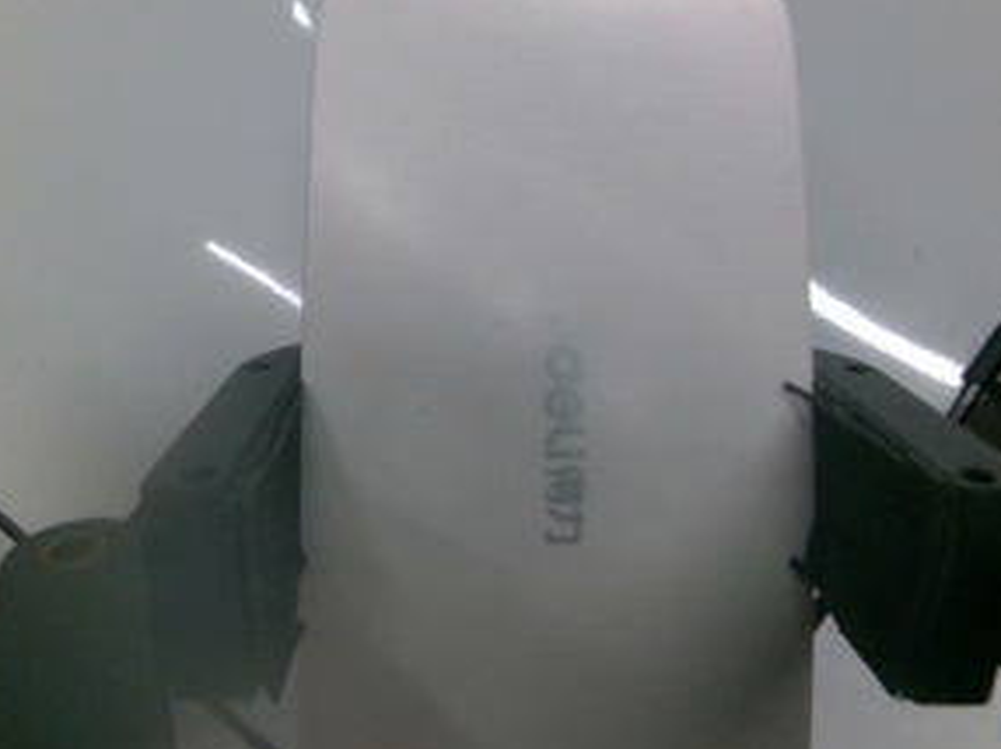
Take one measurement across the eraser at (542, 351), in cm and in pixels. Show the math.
Physical size ≈ 5.9 cm
Endpoints: (306, 351), (810, 351)
Apparent size = 810 - 306 = 504 px
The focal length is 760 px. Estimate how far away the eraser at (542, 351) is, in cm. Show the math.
Distance from the camera = focal length × physical size / apparent size = 760 × 5.9 / 504 = 8.9 cm
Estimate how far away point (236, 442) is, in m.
0.07
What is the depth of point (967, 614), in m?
0.07
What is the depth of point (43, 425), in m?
0.17
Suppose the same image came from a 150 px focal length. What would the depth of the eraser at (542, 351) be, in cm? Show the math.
Distance from the camera = focal length × physical size / apparent size = 150 × 5.9 / 504 = 1.8 cm
